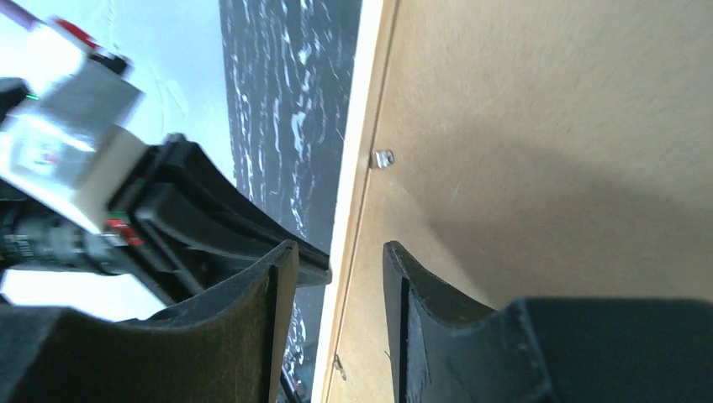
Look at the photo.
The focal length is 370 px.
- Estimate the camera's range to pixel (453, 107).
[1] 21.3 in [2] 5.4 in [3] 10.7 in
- 2
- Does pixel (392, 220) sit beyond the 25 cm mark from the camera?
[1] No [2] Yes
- 1
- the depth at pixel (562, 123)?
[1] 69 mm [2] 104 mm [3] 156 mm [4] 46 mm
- 2
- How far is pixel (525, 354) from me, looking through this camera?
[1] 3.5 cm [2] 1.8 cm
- 1
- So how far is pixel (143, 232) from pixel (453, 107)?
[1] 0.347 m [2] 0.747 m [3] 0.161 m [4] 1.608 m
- 3
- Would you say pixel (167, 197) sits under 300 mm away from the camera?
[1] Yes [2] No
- 1
